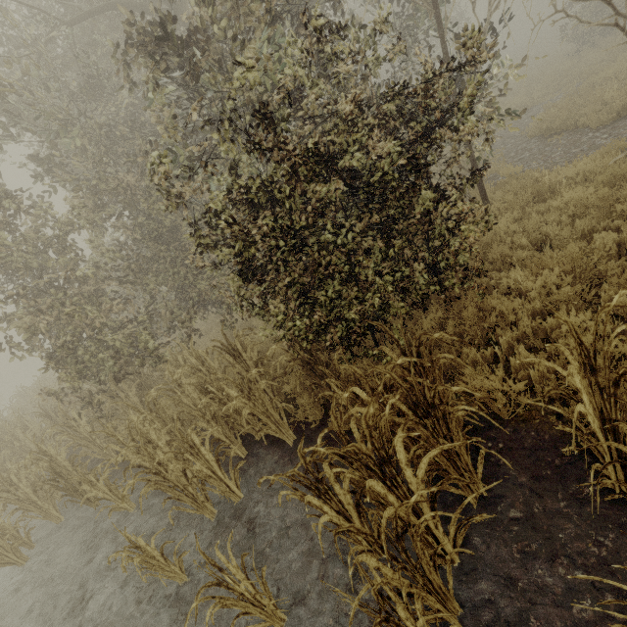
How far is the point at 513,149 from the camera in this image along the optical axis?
11883 mm

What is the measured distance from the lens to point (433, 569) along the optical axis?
227 centimetres

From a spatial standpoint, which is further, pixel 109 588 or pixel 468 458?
pixel 109 588

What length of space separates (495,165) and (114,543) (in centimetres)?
1496

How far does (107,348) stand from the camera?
780 cm

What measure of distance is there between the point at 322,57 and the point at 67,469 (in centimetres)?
901

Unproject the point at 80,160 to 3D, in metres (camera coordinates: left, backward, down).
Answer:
(5.65, -7.61, -3.72)

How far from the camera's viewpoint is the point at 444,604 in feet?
7.72

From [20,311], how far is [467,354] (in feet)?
30.5

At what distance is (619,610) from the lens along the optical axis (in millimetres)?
2143

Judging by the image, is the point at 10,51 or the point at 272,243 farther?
the point at 10,51

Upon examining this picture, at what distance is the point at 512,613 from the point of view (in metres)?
2.39

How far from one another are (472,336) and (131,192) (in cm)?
831

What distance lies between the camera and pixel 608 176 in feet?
18.3

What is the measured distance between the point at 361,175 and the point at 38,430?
12.2 meters

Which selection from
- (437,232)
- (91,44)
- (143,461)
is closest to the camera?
(437,232)

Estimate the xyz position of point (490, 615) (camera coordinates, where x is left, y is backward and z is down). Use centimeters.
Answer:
(-138, -245, 236)

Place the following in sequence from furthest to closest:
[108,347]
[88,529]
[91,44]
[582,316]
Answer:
[91,44] → [108,347] → [88,529] → [582,316]

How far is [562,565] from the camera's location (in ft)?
8.05

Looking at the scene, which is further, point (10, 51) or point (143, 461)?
point (10, 51)

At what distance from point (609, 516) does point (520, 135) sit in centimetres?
1506

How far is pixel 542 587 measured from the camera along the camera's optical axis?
7.95ft

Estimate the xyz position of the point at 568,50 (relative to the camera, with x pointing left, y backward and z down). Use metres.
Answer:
(-18.35, -22.55, -18.92)
